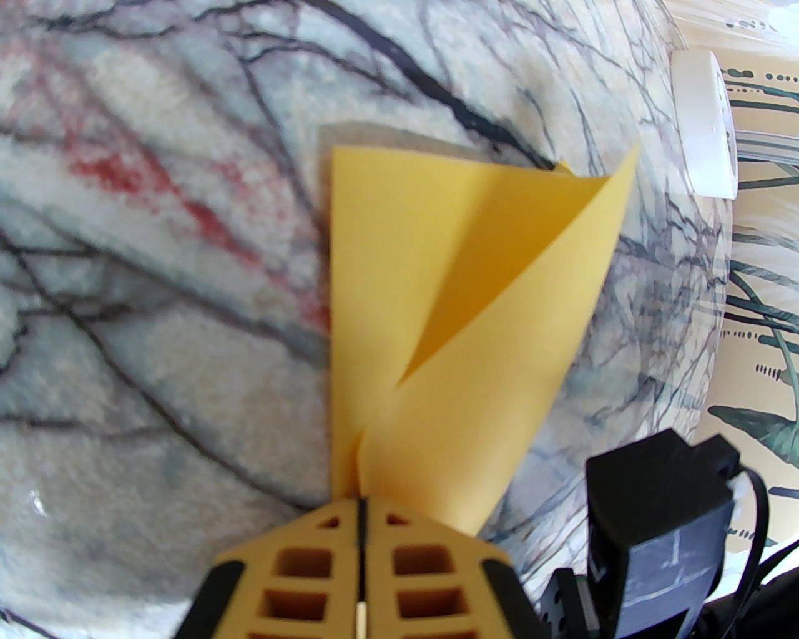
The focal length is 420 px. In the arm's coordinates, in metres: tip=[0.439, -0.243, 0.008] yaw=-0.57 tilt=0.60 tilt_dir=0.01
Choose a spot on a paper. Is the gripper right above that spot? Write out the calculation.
Paper: pixel (467, 271)
Spot straight below the gripper: (340, 499)
Gap right in the image ≈ 0.024 m
Gap up in the image ≈ 0.053 m
Image right, in the arm's axes = (cos(yaw), sin(yaw)) = (cos(-0.57), sin(-0.57)) = (0.842, -0.540)
Image up, in the arm's axes = (-sin(yaw), cos(yaw)) = (0.540, 0.842)
Move = gap right × image right + gap up × image up = 0.024 × (0.842, -0.540) + 0.053 × (0.540, 0.842) = (0.049, 0.032) m
Target = tip + move = (0.439, -0.243) + (0.049, 0.032) = (0.488, -0.211) m
Length of the move = √(0.049² + 0.032²) = 0.059 m
Lined up (within 0.02 m)? 0.059 ≥ 0.02, so no
